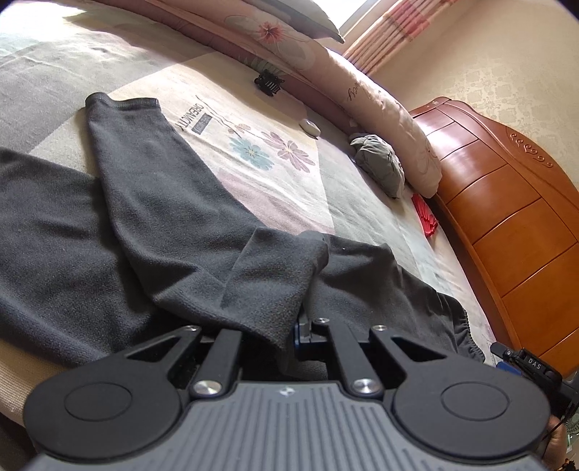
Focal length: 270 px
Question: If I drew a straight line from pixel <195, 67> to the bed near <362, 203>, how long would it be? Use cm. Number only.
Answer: 44.8

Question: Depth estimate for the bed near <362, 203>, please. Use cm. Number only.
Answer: 50.8

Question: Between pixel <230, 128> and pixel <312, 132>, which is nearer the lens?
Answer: pixel <230, 128>

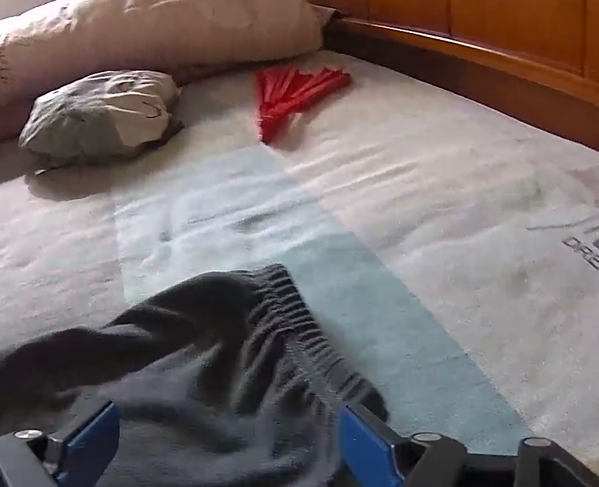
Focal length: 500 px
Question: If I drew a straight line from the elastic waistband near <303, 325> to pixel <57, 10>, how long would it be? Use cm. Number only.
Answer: 85.2

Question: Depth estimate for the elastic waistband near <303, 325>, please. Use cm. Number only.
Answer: 25.6

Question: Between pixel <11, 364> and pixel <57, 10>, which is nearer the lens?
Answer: pixel <11, 364>

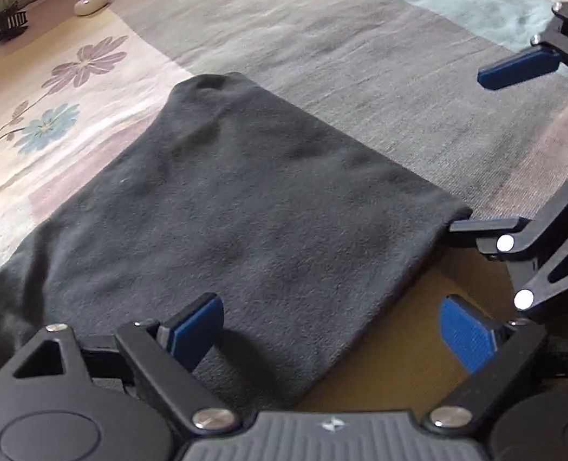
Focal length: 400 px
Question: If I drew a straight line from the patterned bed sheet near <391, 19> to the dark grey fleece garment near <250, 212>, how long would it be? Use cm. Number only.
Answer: 27.6

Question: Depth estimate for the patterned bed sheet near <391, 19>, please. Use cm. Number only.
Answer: 35.1

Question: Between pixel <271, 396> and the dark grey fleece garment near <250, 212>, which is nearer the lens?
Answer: pixel <271, 396>

